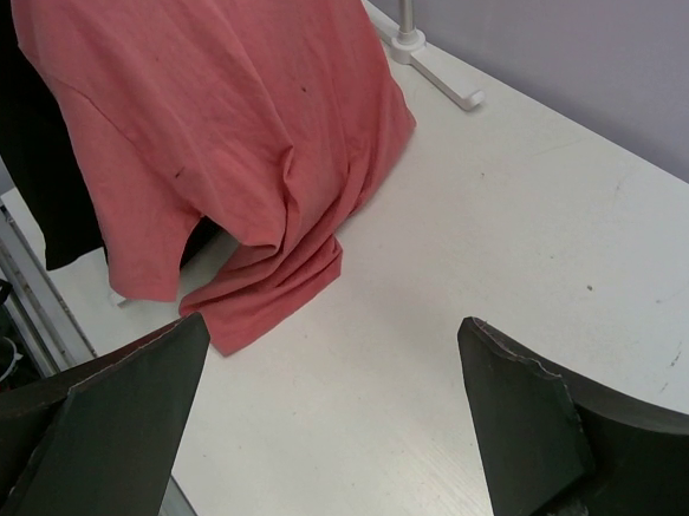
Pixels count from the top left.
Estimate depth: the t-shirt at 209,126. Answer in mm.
Approximately 419 millimeters
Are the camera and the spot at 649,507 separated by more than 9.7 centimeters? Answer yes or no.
No
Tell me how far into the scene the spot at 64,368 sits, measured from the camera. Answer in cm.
Approximately 56.1 centimeters
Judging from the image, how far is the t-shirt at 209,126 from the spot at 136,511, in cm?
Approximately 37.0 centimeters
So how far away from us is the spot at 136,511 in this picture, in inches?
Approximately 4.0 inches
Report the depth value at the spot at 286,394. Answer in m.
Approximately 0.507 meters
